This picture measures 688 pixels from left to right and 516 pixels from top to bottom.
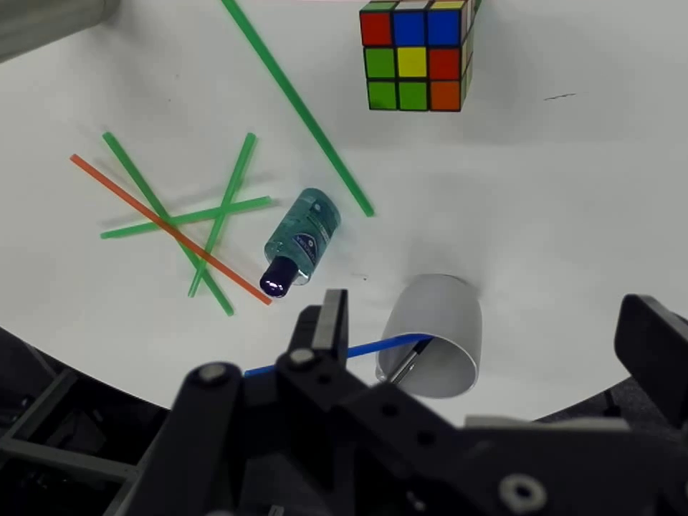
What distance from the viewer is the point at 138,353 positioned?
77.0cm

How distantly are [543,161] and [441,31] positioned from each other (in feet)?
0.582

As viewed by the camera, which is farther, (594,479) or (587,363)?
(587,363)

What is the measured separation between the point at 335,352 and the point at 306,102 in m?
0.328

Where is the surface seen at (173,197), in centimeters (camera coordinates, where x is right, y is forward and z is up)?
(-17.9, 53.3, 6.4)

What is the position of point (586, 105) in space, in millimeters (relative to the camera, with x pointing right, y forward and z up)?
(176, 345, 110)

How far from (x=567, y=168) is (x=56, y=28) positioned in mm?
393

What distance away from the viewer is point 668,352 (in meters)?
0.127

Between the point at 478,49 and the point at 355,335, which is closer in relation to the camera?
the point at 478,49

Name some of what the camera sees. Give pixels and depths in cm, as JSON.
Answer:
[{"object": "small teal bottle", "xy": [304, 233], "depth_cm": 43.2}, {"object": "white cup", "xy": [436, 308], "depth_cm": 44.0}, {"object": "cube", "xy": [414, 61], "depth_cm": 26.0}]

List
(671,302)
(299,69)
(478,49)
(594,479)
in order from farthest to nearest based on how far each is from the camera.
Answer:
(671,302) > (299,69) > (478,49) > (594,479)

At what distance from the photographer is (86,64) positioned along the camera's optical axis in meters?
0.460

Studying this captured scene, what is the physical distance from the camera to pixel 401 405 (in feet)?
0.302

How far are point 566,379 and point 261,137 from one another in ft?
1.340

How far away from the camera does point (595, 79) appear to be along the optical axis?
0.333 meters

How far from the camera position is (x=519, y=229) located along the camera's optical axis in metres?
0.426

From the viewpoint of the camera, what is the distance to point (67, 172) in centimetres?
55.8

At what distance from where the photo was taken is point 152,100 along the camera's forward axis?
463 millimetres
